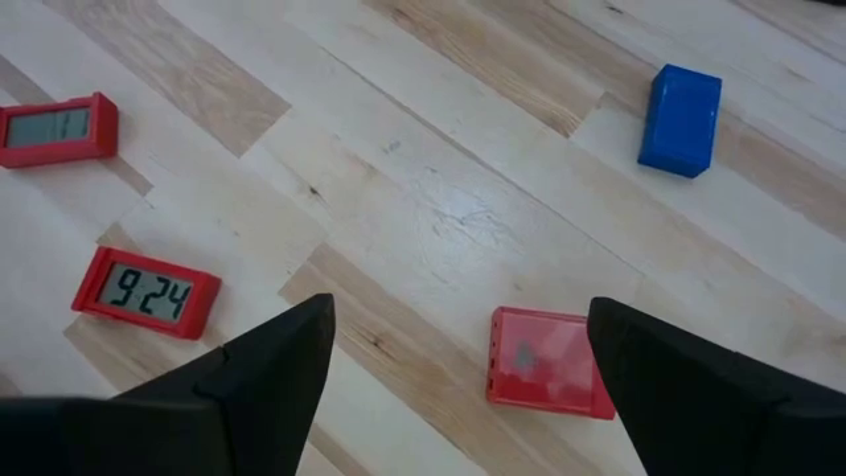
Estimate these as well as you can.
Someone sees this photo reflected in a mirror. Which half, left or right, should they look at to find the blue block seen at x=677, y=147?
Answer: left
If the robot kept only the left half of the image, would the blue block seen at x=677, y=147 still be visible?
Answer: no
